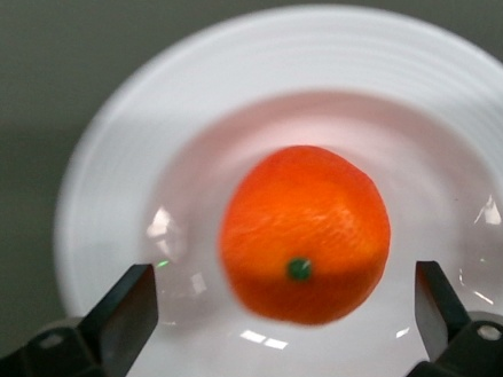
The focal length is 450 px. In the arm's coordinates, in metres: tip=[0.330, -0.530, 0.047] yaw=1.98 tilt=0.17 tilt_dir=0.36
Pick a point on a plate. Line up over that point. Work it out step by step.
Plate: pixel (470, 162)
Spot straight below the gripper: (287, 291)
Offset right in the picture ≈ 0.078 m
Offset up in the picture ≈ 0.035 m
Picture right, in the arm's axes = (cos(yaw), sin(yaw)) = (cos(1.98), sin(1.98)) = (-0.398, 0.917)
Picture up, in the arm's axes = (-sin(yaw), cos(yaw)) = (-0.917, -0.398)
Move = offset right * picture right + offset up * picture up = 0.078 * (-0.398, 0.917) + 0.035 * (-0.917, -0.398) = (-0.063, 0.058) m
Target = tip + move = (0.330, -0.530) + (-0.063, 0.058) = (0.267, -0.472) m
Length of the move = sqrt((-0.063)^2 + 0.058^2) = 0.086 m
Lined up already (within 0.02 m)? 0.086 >= 0.02, so no
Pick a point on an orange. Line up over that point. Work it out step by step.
Orange: pixel (305, 230)
Spot straight below the gripper: (287, 291)
Offset right in the picture ≈ 0.008 m
Offset up in the picture ≈ 0.028 m
Picture right, in the arm's axes = (cos(yaw), sin(yaw)) = (cos(1.98), sin(1.98)) = (-0.398, 0.917)
Picture up, in the arm's axes = (-sin(yaw), cos(yaw)) = (-0.917, -0.398)
Move = offset right * picture right + offset up * picture up = 0.008 * (-0.398, 0.917) + 0.028 * (-0.917, -0.398) = (-0.029, -0.004) m
Target = tip + move = (0.330, -0.530) + (-0.029, -0.004) = (0.301, -0.534) m
Length of the move = sqrt((-0.029)^2 + (-0.004)^2) = 0.029 m
Lined up already (within 0.02 m)? 0.029 >= 0.02, so no
